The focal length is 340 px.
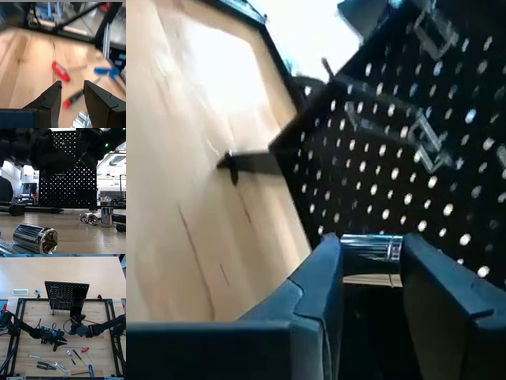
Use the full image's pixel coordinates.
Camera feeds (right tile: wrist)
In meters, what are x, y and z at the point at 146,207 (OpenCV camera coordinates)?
(-0.131, 0.014, 0.275)

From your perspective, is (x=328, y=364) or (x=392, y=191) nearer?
(x=328, y=364)

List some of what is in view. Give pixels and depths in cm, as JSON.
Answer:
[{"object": "shiny socket", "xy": [369, 253], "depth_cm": 10.3}]

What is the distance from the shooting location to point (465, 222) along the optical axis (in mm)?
244

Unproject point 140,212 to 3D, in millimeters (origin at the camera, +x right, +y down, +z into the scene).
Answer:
(-133, 17, 269)

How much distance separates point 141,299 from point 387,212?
0.642 ft

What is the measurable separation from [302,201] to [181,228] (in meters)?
0.127

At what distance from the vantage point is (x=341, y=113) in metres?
0.335

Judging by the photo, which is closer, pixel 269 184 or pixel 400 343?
pixel 400 343

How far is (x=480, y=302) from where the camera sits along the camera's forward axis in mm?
61

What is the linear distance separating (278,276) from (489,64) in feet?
0.820

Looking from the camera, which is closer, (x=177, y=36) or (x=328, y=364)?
(x=328, y=364)

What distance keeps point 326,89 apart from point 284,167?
9.8 centimetres

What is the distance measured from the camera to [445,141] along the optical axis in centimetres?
25.7

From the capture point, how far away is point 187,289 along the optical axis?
260 millimetres

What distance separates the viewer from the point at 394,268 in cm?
10.1

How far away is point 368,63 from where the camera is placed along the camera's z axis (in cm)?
31.2

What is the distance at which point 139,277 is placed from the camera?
0.792 feet
